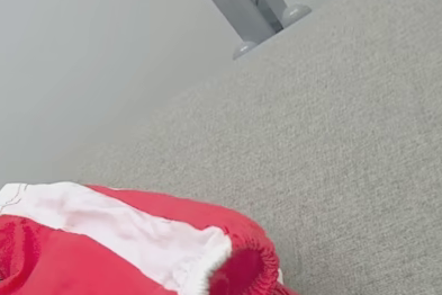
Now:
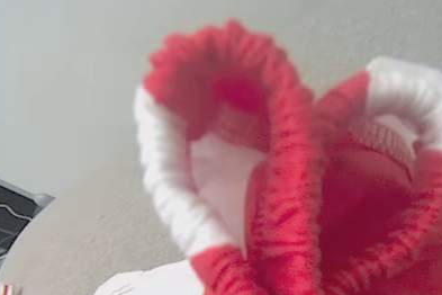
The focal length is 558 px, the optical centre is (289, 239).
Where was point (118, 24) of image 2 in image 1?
out of view
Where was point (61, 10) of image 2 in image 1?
out of view
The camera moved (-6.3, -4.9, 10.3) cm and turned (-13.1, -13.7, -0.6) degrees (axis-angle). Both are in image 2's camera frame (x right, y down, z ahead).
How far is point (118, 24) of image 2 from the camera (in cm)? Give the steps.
In image 1: out of view, so can't triangulate
Estimated depth ≈ 70.5 cm
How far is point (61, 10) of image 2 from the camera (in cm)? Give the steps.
In image 1: out of view, so can't triangulate
Estimated depth ≈ 69.4 cm
